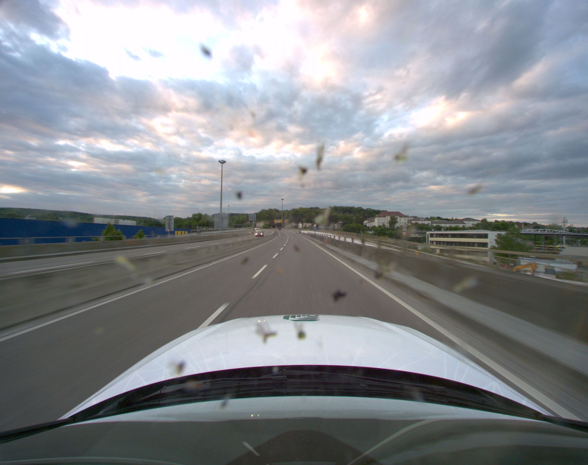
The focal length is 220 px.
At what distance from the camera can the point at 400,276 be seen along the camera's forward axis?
20.9ft

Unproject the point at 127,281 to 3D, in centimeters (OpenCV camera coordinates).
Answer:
(-510, 147, 656)

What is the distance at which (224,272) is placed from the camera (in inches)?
341

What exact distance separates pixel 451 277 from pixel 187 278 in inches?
305

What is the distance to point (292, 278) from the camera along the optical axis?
7272 mm

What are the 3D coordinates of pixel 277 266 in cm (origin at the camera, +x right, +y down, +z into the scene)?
(-94, 157, 979)

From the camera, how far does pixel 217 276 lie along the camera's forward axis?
7.90m

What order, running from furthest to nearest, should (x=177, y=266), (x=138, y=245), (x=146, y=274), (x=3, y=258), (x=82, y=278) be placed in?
(x=138, y=245), (x=3, y=258), (x=177, y=266), (x=146, y=274), (x=82, y=278)

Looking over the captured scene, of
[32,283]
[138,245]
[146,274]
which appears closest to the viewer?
[32,283]

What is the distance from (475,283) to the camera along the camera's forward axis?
420 centimetres

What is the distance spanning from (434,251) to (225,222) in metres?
41.1

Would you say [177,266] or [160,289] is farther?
[177,266]

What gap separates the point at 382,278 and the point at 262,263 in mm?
5862

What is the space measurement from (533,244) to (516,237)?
141 inches

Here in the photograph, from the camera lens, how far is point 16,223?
4307 cm

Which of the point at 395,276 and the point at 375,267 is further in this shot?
the point at 375,267

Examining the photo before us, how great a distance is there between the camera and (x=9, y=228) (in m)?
41.9

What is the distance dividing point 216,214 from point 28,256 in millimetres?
38932

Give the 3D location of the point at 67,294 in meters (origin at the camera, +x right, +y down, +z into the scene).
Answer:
(-5.40, 1.47, 5.14)

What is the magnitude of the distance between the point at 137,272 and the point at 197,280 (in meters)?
2.16

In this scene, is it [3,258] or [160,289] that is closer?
[160,289]

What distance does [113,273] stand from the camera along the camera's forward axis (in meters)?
6.62

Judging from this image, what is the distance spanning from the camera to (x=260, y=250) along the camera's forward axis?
18801 millimetres
